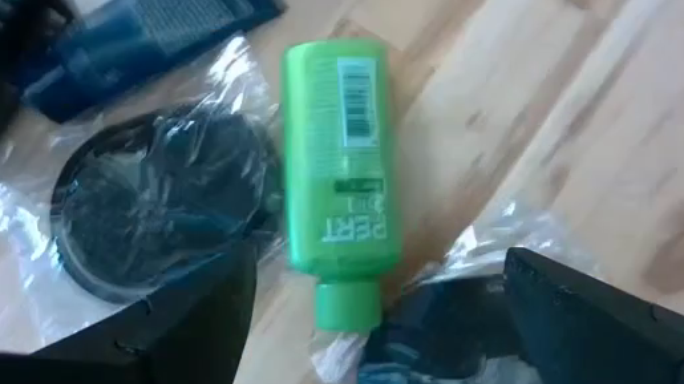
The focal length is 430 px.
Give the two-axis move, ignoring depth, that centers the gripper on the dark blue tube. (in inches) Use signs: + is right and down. (-3, -3)
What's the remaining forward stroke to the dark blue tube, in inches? 3
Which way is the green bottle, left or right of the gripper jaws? left
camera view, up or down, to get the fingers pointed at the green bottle up
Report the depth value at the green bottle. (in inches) 6
